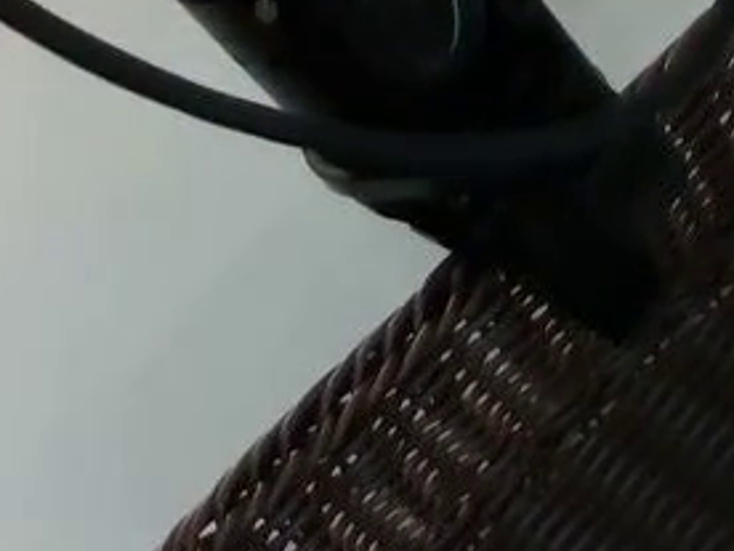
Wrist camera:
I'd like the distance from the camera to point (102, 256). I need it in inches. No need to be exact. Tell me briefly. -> Point (102, 256) is at a depth of 20 in.
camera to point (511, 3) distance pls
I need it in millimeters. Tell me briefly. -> Point (511, 3) lies at roughly 342 mm from the camera.
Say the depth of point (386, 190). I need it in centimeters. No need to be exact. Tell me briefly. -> Point (386, 190) lies at roughly 36 cm from the camera.
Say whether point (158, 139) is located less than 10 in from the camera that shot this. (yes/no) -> No.
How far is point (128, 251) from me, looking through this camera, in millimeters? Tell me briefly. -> In this image, the depth of point (128, 251) is roughly 508 mm.
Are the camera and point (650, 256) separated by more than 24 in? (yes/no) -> No.
